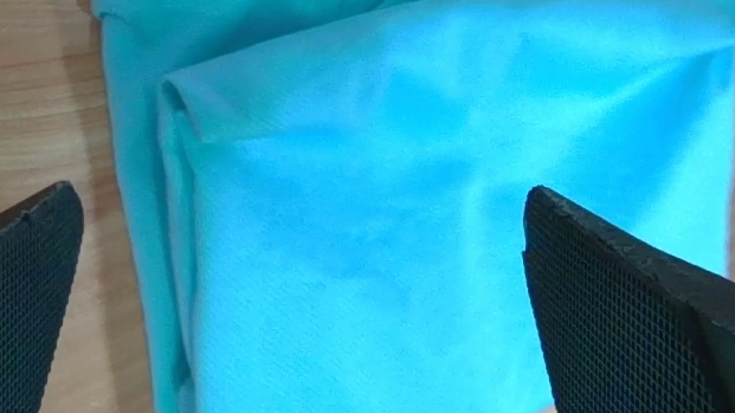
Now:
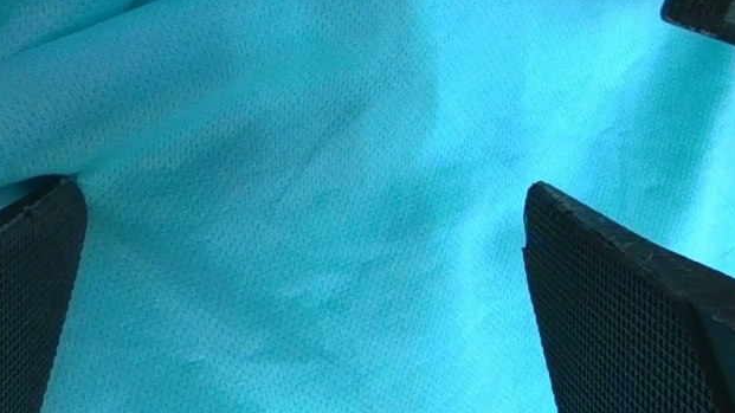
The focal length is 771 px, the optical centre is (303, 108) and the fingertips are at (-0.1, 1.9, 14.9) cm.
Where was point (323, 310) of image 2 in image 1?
[377, 243]
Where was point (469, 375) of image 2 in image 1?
[471, 297]
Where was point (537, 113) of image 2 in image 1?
[532, 113]
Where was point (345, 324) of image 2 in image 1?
[390, 253]
